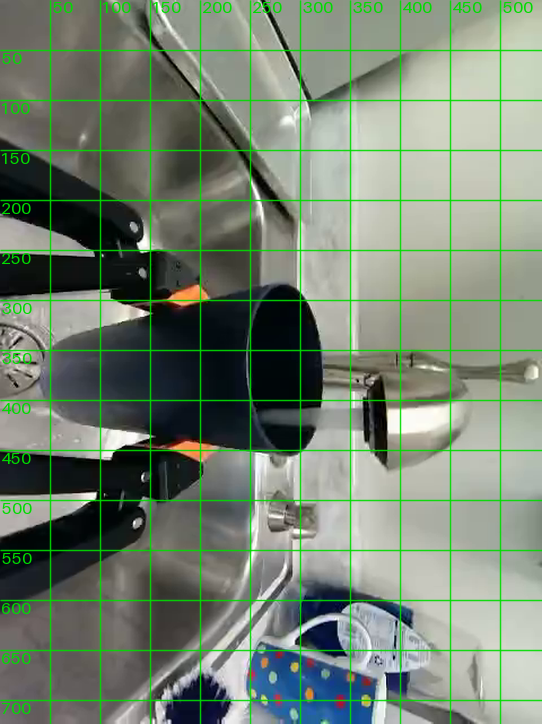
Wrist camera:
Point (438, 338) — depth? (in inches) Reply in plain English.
Depth: 15.3 inches.
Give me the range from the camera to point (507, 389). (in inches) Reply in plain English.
It's 13.5 inches away.
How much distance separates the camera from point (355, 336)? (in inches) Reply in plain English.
Close to 17.1 inches.
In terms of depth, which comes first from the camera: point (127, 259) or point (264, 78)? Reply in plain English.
That's point (127, 259).
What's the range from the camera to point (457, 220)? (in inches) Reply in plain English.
That's 15.2 inches.
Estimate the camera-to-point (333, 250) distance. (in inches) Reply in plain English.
18.0 inches.
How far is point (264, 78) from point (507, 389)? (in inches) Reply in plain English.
About 21.6 inches, straight-line.
